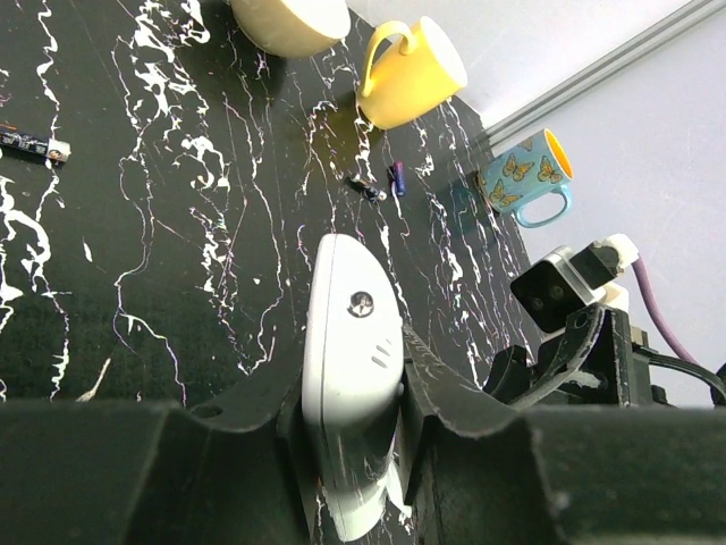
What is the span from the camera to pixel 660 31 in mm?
689

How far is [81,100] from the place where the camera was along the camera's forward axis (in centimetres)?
25.2

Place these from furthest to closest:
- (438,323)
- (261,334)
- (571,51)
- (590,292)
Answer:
1. (571,51)
2. (438,323)
3. (261,334)
4. (590,292)

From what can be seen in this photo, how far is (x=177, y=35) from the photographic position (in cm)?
32.8

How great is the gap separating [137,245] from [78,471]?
0.793 ft

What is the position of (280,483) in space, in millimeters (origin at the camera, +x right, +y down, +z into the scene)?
(-13, 31, 67)

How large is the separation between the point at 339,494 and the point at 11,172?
224 millimetres

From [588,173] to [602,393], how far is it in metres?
0.661

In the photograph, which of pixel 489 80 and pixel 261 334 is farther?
pixel 489 80

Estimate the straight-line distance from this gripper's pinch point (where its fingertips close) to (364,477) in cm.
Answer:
5.8

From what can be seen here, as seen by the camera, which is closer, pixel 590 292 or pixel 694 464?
pixel 694 464

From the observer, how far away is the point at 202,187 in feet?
0.963

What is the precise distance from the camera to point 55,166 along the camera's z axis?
22.8 cm

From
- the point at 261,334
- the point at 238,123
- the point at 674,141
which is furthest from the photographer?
the point at 674,141

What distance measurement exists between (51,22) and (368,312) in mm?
296

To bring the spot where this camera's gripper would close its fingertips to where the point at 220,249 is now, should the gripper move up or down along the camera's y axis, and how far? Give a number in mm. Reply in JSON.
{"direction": "up", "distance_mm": 37}

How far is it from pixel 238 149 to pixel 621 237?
0.875ft

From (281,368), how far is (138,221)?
0.632 ft

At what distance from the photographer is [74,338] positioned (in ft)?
0.676

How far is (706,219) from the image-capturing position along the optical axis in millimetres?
630

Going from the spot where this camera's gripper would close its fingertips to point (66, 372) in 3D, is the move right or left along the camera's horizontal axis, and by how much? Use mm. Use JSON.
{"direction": "left", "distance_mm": 133}

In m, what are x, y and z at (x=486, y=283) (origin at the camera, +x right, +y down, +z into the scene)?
(0.156, 0.009, 0.568)

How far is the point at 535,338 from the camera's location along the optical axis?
623 millimetres

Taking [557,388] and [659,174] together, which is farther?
[659,174]

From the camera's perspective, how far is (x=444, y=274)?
1.623ft

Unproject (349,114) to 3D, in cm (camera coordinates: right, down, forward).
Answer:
(-1.6, -17.4, 47.3)

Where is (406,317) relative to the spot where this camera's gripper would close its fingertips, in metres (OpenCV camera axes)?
(0.041, 0.018, 0.261)
